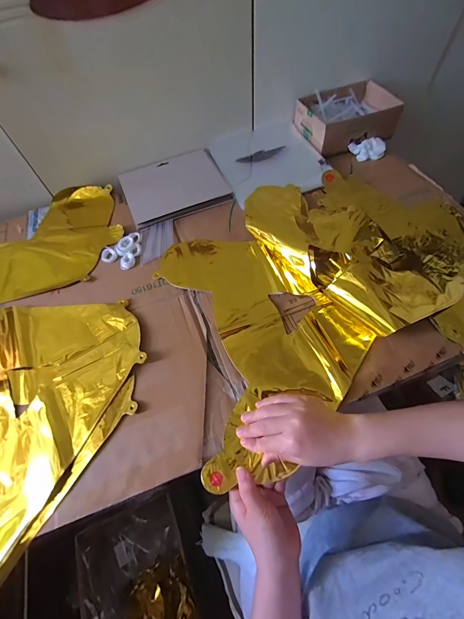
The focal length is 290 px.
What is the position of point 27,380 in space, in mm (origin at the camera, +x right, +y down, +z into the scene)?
(-293, 103, 412)

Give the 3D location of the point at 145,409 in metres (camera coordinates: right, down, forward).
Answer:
(-0.116, 0.134, 0.384)

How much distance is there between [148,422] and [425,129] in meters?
1.501

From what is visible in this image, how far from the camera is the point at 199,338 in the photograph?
432mm

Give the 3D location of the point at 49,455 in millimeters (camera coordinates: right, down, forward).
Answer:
(-232, 186, 365)

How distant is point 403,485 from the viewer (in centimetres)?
47.1

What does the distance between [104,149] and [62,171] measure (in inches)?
4.04

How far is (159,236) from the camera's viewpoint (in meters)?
0.535

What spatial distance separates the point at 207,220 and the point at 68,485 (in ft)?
1.537

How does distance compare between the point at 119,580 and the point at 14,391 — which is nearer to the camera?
the point at 14,391

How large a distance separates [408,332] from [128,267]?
1.515ft

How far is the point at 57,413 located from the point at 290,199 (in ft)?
1.682

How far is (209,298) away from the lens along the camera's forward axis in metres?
0.464

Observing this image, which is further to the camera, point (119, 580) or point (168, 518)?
point (168, 518)

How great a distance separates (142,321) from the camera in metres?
0.445

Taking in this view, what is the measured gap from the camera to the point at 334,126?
577 millimetres

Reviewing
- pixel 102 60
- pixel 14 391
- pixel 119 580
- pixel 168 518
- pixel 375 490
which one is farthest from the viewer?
pixel 168 518

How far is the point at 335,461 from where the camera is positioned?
0.318m

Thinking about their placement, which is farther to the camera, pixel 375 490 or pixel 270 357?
pixel 375 490

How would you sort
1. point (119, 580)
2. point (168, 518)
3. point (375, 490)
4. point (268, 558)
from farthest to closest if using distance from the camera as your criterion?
point (168, 518)
point (119, 580)
point (375, 490)
point (268, 558)

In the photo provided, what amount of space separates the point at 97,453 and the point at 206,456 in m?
0.142

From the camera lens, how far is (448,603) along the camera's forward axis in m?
0.214

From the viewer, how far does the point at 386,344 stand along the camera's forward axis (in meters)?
0.419
